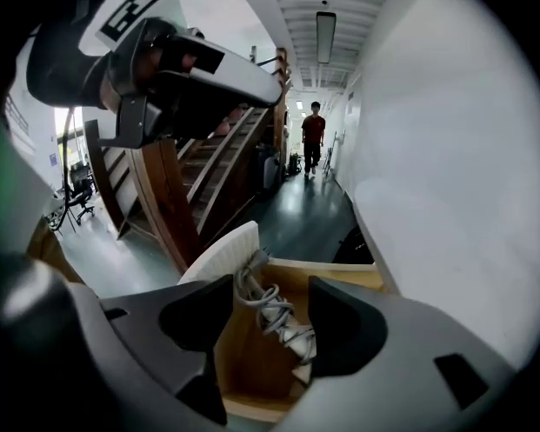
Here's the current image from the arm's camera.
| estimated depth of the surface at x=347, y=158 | 2016 millimetres |
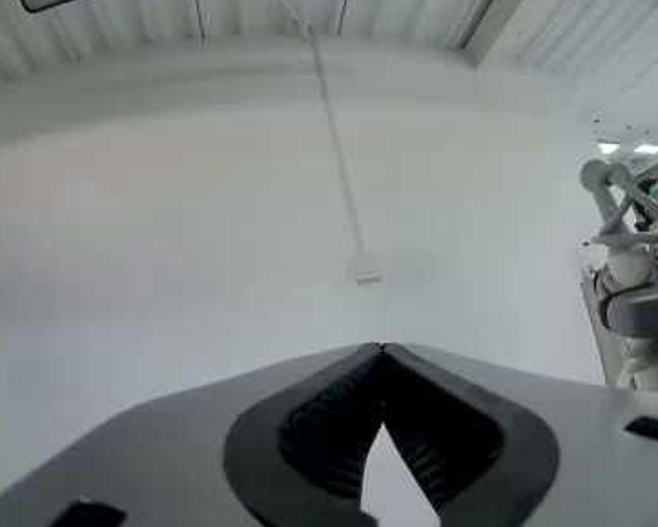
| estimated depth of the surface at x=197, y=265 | 764 millimetres |
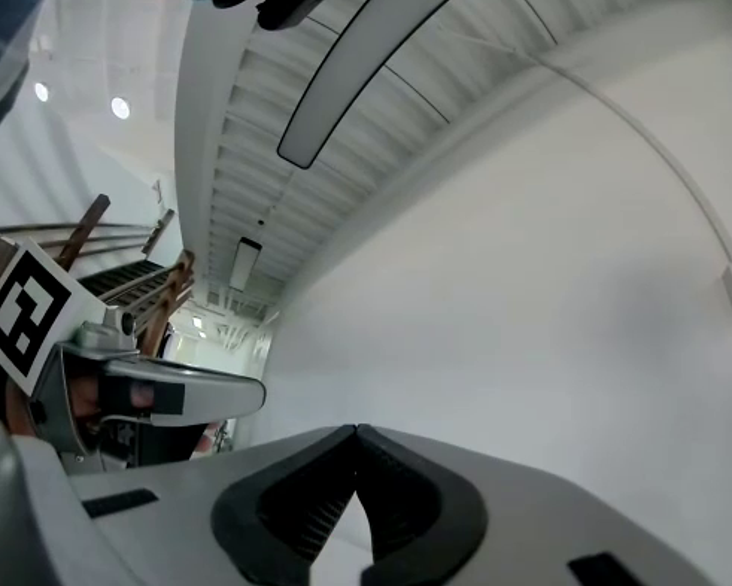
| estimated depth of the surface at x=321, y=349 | 1139 millimetres |
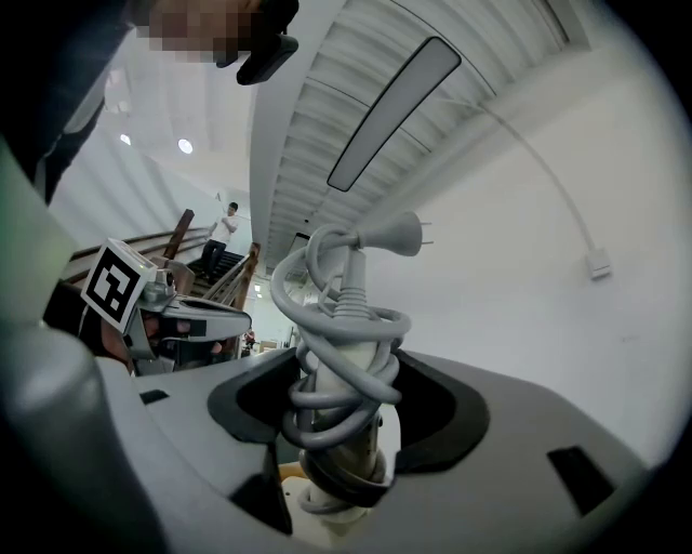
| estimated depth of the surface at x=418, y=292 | 861 millimetres |
